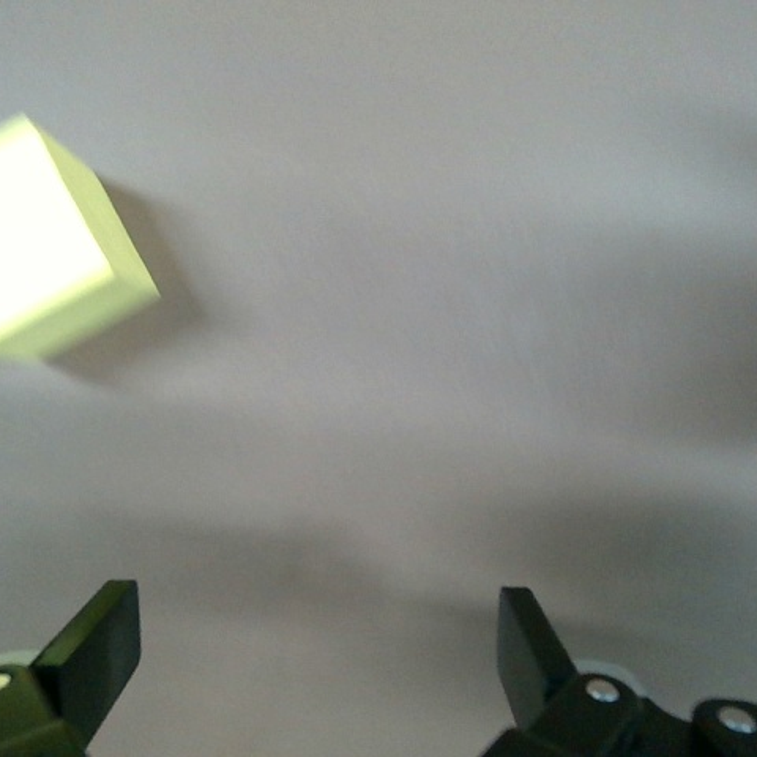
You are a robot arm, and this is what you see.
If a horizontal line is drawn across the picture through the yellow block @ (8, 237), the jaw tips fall below it.
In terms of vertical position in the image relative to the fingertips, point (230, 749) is further down.
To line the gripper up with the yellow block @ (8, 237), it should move 4.3 inches left and 4.3 inches up.
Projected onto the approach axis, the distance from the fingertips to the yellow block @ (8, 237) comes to 2.2 inches.
